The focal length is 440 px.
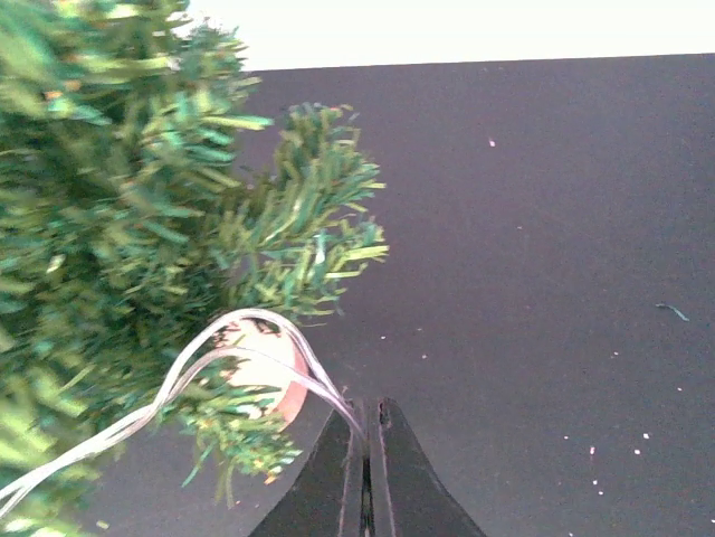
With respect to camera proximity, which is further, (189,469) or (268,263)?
(189,469)

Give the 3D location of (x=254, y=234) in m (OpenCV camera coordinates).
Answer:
(-0.040, -0.014, 0.176)

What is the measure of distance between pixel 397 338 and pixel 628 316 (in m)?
0.192

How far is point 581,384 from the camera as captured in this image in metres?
0.336

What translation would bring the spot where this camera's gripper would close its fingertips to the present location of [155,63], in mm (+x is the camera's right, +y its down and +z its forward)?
(-48, -81, 4)

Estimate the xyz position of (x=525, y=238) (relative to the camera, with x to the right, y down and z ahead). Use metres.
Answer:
(0.160, -0.029, 0.406)

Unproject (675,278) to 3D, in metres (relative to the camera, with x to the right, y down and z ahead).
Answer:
(0.276, 0.007, 0.370)

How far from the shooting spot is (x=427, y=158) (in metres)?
0.468

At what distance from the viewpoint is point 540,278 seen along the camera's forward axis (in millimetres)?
384

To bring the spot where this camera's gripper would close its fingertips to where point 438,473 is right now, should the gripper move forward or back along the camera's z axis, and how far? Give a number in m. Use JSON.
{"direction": "back", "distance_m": 0.034}

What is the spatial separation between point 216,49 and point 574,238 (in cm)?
37.7

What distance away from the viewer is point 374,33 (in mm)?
519

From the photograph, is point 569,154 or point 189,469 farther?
point 569,154

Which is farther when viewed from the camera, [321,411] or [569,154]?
[569,154]

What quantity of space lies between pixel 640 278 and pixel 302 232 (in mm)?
332

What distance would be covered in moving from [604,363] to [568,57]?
1.243 ft

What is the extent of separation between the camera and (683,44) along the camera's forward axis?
495 millimetres

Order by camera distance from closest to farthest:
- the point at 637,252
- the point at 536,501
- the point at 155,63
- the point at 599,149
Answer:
the point at 155,63
the point at 536,501
the point at 637,252
the point at 599,149

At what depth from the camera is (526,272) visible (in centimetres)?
38.9

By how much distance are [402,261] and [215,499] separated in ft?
0.814

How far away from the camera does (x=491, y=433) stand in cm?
32.6

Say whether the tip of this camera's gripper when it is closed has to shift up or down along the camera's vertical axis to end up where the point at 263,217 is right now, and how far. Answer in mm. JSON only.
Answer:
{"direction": "up", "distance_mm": 54}

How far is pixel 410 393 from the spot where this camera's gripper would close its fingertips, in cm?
26.4

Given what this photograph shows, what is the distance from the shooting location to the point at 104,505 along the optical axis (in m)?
0.332

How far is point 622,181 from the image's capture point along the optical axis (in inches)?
16.74

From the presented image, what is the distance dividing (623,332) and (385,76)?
1.279 feet

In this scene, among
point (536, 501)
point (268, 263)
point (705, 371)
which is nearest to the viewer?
point (268, 263)
